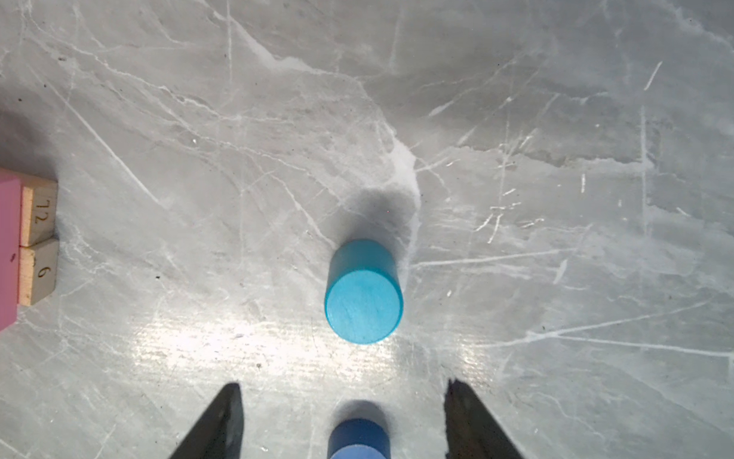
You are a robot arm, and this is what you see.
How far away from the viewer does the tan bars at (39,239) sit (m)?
Its depth is about 0.169 m.
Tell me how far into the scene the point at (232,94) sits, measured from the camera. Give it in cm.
16.1 cm from the camera.
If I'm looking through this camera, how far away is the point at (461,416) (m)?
About 0.089 m.
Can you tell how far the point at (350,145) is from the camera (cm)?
Roughly 16.8 cm.
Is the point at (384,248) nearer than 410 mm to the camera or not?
Yes.
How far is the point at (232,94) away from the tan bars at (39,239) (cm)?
roughly 10.3 cm
